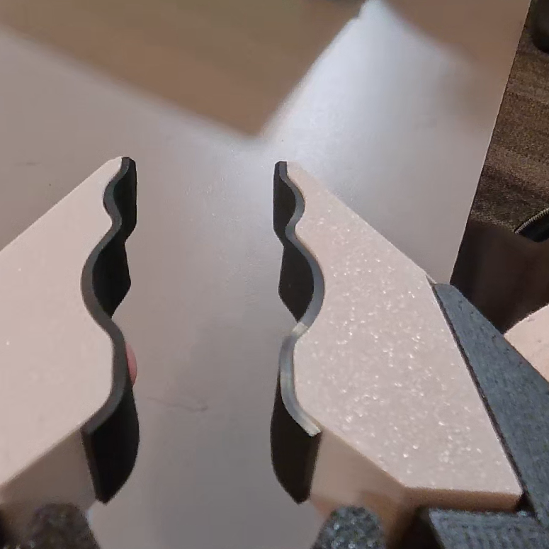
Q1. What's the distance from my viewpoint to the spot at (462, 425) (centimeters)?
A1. 7.6cm

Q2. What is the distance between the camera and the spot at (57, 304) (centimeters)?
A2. 8.6cm

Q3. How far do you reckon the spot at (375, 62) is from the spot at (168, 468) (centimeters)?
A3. 24.2cm

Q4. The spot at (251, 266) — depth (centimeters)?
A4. 22.2cm

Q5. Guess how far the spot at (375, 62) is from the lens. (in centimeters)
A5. 31.5cm

